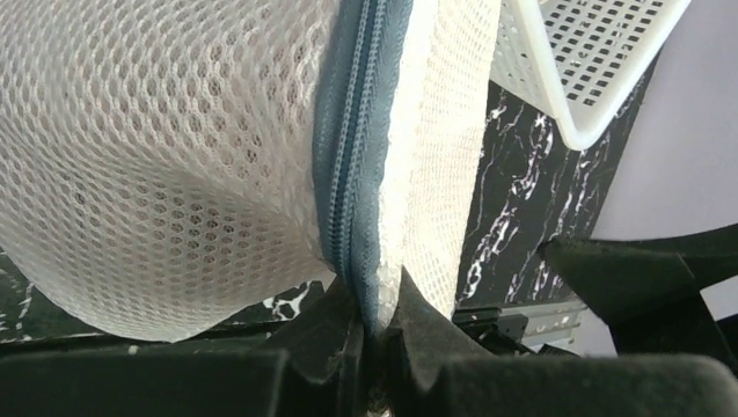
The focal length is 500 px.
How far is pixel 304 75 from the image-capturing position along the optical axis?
97 mm

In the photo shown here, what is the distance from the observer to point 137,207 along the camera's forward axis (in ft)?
0.439

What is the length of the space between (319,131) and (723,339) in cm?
23.7

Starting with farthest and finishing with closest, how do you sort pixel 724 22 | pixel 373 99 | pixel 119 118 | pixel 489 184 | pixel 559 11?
pixel 724 22 > pixel 489 184 > pixel 559 11 > pixel 119 118 > pixel 373 99

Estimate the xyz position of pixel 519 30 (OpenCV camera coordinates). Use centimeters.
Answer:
(8.7, -10.2, 28.5)

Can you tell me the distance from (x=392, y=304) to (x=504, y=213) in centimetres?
45.7

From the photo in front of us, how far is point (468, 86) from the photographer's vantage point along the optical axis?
19.4 centimetres

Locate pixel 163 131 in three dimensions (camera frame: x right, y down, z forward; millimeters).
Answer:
(-47, -18, 116)

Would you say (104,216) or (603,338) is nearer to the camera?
(104,216)

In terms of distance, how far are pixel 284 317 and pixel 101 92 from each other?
0.275m

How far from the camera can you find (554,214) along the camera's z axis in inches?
24.09

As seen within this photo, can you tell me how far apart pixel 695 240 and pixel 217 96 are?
0.774 ft

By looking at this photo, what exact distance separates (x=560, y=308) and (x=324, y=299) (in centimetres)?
69.7

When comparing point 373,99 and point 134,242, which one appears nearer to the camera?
point 373,99

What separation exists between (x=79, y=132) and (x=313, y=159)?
0.068m

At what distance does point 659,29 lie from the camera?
1.294 ft

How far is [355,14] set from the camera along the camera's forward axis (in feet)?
0.295

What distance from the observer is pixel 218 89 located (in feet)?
0.359

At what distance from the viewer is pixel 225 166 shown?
11.3 centimetres

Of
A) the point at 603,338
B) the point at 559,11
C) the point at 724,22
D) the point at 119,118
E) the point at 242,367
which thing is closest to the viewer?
the point at 242,367

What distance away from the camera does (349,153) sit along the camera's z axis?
9.0 cm

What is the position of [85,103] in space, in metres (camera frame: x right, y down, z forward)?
(-0.069, -0.025, 0.122)

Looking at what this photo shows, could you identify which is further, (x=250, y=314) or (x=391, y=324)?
(x=250, y=314)
